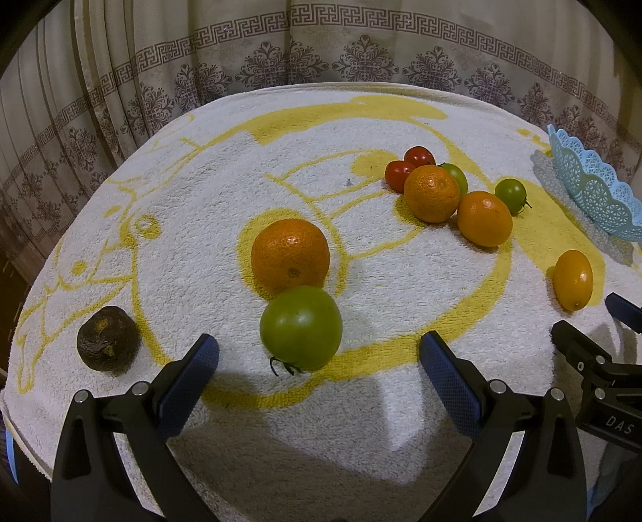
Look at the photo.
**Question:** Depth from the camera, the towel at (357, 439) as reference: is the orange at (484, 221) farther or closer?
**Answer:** farther

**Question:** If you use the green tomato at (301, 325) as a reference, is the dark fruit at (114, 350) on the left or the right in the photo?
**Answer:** left

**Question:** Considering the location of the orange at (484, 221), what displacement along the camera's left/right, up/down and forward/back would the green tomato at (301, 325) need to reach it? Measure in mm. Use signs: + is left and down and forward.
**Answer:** (-110, -49, 39)

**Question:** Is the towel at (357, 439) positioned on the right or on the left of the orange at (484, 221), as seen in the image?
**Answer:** left

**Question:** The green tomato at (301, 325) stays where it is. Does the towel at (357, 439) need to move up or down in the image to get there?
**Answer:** up

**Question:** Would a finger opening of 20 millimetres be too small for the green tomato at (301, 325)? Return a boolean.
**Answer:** true

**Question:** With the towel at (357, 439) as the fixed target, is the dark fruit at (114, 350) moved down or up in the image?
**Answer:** down

